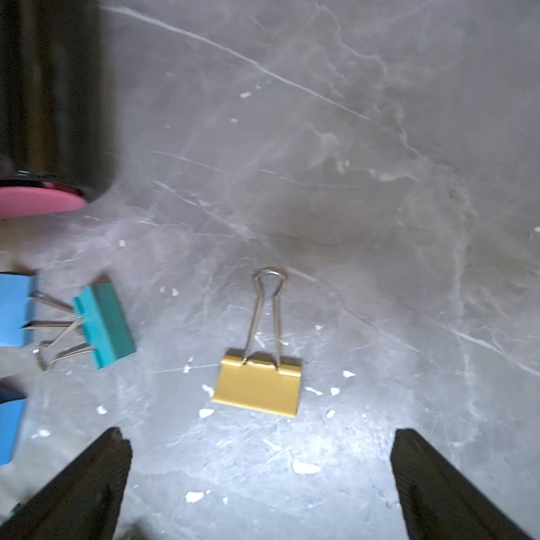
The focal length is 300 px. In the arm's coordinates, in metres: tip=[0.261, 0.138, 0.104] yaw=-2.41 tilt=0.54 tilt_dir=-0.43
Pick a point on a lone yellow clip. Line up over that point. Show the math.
Lone yellow clip: at (257, 386)
Where the gripper would land: (292, 363)
Offset right in the picture ≈ -0.019 m
Offset up in the picture ≈ -0.012 m
Picture right, in the arm's axes = (cos(yaw), sin(yaw)) = (cos(-2.41), sin(-2.41)) = (-0.744, -0.668)
Picture up, in the arm's axes = (-sin(yaw), cos(yaw)) = (0.668, -0.744)
Move = offset right · picture right + offset up · picture up = -0.019 · (-0.744, -0.668) + (-0.012) · (0.668, -0.744) = (0.006, 0.022) m
New position = tip + move = (0.261, 0.138) + (0.006, 0.022) = (0.267, 0.160) m
Length of the move = √(0.006² + 0.022²) = 0.023 m
Lined up before moving (within 0.02 m)? 0.023 ≥ 0.02, so no
